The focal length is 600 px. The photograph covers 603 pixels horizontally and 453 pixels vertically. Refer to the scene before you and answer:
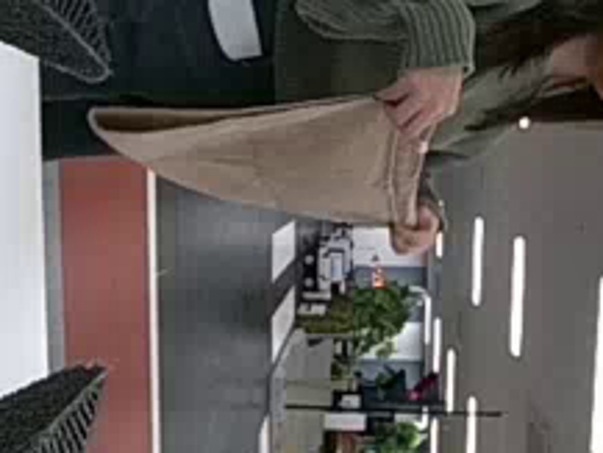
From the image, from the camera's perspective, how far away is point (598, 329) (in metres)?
4.04

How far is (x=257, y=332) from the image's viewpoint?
5.91 m

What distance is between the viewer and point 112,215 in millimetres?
2691

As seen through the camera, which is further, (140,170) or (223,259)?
(223,259)

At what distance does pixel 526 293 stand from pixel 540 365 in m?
0.80

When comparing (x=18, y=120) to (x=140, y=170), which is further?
(x=140, y=170)

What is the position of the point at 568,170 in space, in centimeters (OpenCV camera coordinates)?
(221.4, -46.1, 483.7)

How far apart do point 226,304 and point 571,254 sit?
2.77 m

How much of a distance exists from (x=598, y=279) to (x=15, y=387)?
431.1 centimetres

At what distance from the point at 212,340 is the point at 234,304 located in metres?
0.71

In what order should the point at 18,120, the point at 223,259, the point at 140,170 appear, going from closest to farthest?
1. the point at 18,120
2. the point at 140,170
3. the point at 223,259

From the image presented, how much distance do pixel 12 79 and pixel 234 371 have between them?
4.78m

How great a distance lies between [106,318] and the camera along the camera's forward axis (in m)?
2.65

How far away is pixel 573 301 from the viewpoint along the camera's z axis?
4.63 m

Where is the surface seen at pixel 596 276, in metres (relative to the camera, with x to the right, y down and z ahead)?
(2.104, 0.358, 4.154)

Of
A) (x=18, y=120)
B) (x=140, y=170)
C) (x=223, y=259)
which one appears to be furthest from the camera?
(x=223, y=259)

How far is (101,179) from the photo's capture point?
2.58m

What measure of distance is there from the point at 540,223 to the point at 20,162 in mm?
5713

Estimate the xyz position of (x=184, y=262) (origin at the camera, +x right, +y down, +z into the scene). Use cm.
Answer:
(-69.8, 21.8, 370.6)

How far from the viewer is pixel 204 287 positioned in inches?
161.95

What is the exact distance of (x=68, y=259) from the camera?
2.31m

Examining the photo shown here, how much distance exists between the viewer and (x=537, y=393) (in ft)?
18.30
